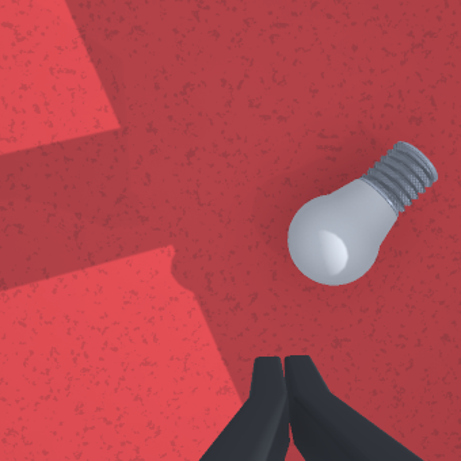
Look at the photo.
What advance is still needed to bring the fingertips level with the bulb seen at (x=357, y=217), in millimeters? 70 mm.
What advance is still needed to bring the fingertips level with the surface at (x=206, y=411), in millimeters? 104 mm.
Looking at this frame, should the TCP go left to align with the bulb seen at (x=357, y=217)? No
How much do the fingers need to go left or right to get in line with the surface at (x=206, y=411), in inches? About 1.2 in to the left, I think.
